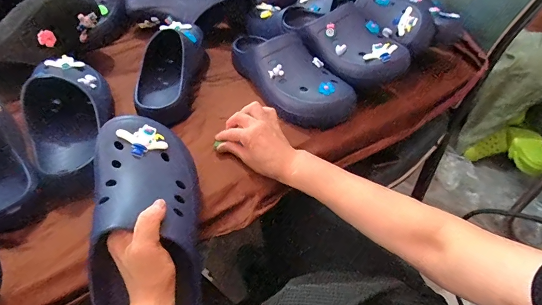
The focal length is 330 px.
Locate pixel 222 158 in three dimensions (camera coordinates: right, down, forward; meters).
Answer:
(-0.075, 0.010, 0.516)

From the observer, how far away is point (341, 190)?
42.9 centimetres

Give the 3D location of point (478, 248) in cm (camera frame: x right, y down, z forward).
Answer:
(19.9, 9.2, 32.0)

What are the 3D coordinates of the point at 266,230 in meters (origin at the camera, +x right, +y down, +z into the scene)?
(-0.009, 0.142, 0.607)

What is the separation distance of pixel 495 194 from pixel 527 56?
0.497 metres

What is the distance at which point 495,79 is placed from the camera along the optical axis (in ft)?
4.109

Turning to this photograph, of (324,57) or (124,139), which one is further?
(324,57)

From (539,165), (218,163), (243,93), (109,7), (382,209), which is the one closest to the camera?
(382,209)

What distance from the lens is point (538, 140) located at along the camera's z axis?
1.291m

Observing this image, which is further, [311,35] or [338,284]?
[311,35]

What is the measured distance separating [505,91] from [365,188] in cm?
117.1

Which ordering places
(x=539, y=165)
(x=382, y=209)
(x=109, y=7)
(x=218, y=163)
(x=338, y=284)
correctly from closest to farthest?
(x=338, y=284)
(x=382, y=209)
(x=218, y=163)
(x=109, y=7)
(x=539, y=165)

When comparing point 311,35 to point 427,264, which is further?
point 311,35

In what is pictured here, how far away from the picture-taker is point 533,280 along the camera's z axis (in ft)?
0.852

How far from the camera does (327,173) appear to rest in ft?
1.468

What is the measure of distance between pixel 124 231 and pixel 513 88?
1432mm

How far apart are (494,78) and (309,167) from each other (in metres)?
1.161

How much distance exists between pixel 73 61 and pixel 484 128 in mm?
1431

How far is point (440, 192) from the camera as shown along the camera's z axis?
1.279 m

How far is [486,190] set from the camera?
3.977ft

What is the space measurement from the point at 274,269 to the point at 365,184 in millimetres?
255

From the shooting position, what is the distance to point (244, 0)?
0.764 meters

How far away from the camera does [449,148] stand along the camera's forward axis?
1378mm
